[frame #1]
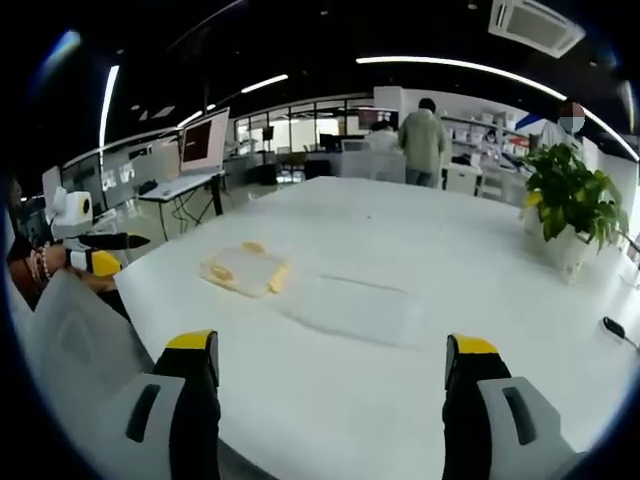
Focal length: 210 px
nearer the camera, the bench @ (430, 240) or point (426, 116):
the bench @ (430, 240)
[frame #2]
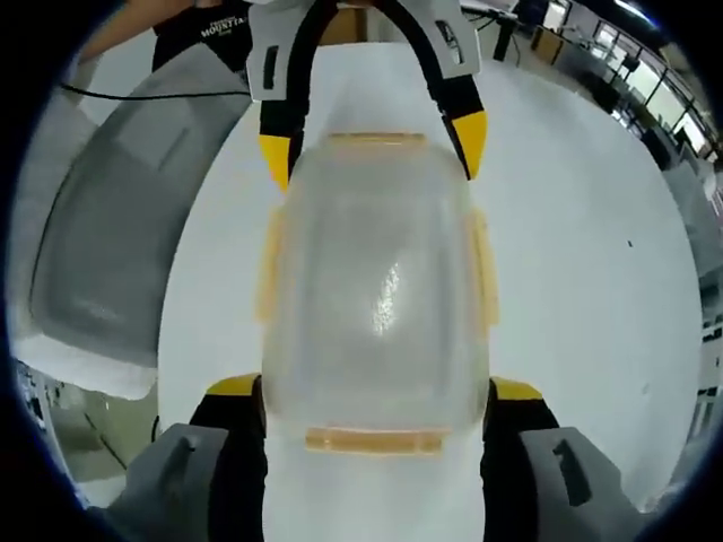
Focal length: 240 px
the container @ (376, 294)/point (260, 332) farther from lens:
point (260, 332)
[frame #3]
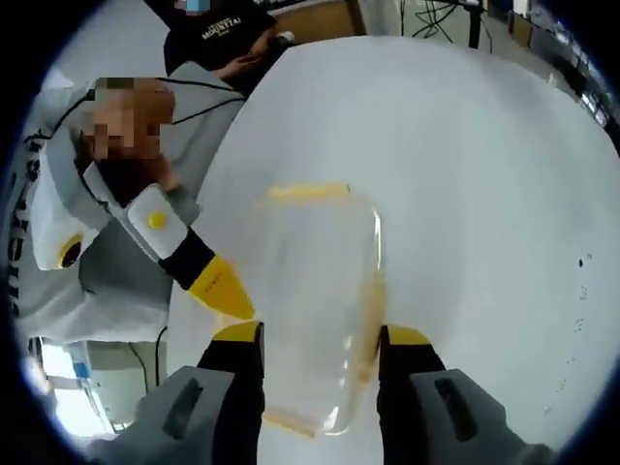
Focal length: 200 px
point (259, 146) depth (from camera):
0.9 ft
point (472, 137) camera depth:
0.6 ft
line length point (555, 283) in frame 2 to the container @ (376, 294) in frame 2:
0.6 ft
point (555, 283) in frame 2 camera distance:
0.6 ft
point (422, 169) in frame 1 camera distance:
7.1 ft
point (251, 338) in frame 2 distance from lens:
0.6 ft
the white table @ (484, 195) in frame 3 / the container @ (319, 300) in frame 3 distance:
0.7 ft
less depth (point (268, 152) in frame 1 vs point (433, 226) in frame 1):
point (433, 226) in frame 1
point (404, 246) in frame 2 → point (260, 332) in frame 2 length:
0.4 ft
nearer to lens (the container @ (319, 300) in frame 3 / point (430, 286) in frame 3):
point (430, 286) in frame 3
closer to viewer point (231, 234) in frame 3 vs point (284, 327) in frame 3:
point (284, 327) in frame 3
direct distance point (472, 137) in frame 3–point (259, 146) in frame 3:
1.0 ft
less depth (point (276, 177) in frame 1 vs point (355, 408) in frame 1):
point (355, 408) in frame 1
